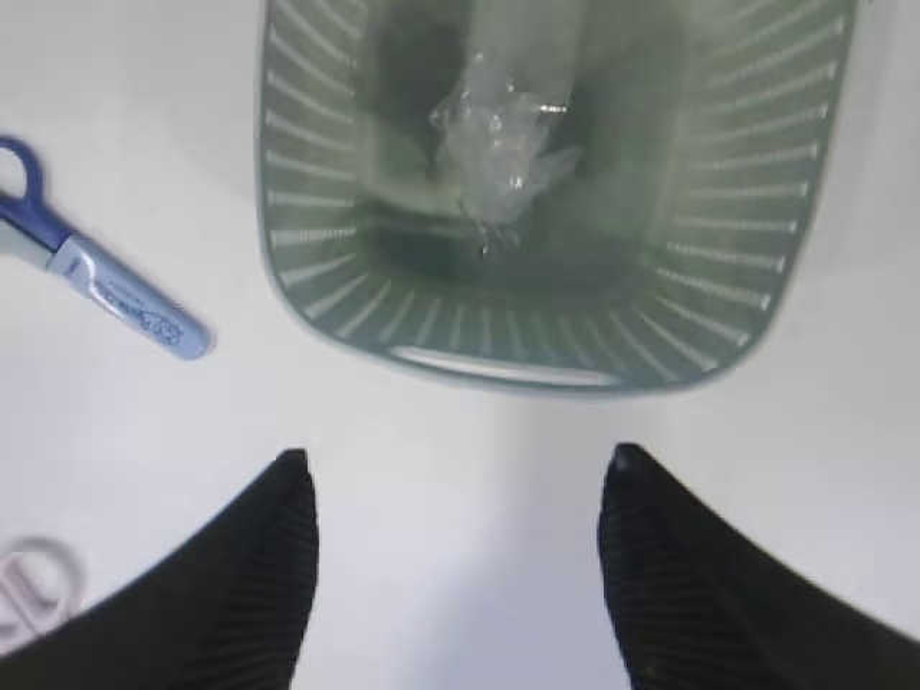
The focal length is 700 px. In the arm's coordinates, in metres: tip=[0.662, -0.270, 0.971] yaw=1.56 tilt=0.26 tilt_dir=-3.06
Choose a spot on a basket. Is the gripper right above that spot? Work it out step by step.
Basket: at (431, 352)
Where the gripper would land: (458, 337)
Offset right in the image ~ -0.008 m
Offset up in the image ~ -0.002 m
Image right, in the arm's axes = (cos(yaw), sin(yaw)) = (cos(1.56), sin(1.56)) = (0.011, 1.000)
Image up, in the arm's axes = (-sin(yaw), cos(yaw)) = (-1.000, 0.011)
Move = offset right * image right + offset up * image up = -0.008 * (0.011, 1.000) + (-0.002) * (-1.000, 0.011) = (0.002, -0.008) m
Target = tip + move = (0.662, -0.270) + (0.002, -0.008) = (0.664, -0.278) m
Length of the move = sqrt(0.002**2 + (-0.008)**2) = 0.008 m
Lined up (within 0.02 m)? 0.008 < 0.02, so yes
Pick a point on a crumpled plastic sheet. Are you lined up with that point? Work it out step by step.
Crumpled plastic sheet: at (495, 137)
Where the gripper would land: (458, 337)
Offset right in the image ~ 0.015 m
Offset up in the image ~ 0.069 m
Image right, in the arm's axes = (cos(yaw), sin(yaw)) = (cos(1.56), sin(1.56)) = (0.011, 1.000)
Image up, in the arm's axes = (-sin(yaw), cos(yaw)) = (-1.000, 0.011)
Move = offset right * image right + offset up * image up = 0.015 * (0.011, 1.000) + 0.069 * (-1.000, 0.011) = (-0.069, 0.016) m
Target = tip + move = (0.662, -0.270) + (-0.069, 0.016) = (0.593, -0.254) m
Length of the move = sqrt((-0.069)**2 + 0.016**2) = 0.071 m
Lined up (within 0.02 m)? 0.071 >= 0.02, so no
